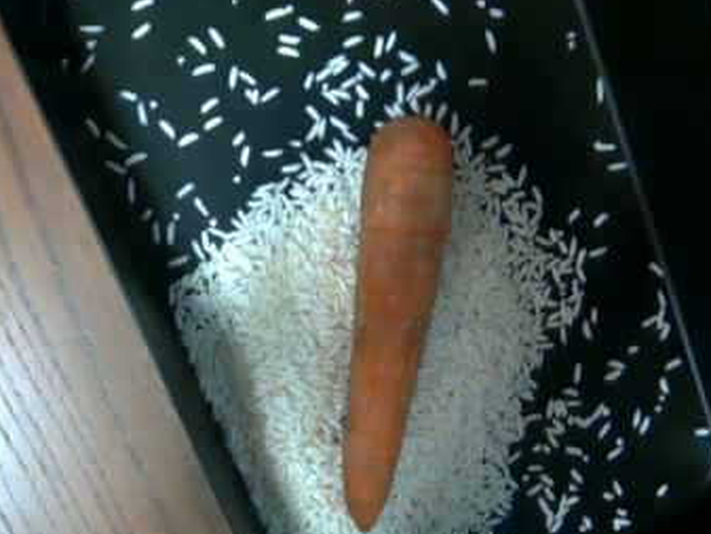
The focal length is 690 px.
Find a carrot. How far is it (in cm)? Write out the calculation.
Location: (410, 167)
Edges: (385, 502), (412, 119)
Size in the image = sqrt((412 - 385)^2 + (502 - 119)^2) = 384 px
Physical size: about 12.0 cm
Depth = focal length * physical size / size in the image = 690 * 12.0 / 384 = 21.6 cm
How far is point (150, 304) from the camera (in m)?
0.219
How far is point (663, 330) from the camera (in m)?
0.244
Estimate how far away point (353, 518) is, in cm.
22.7
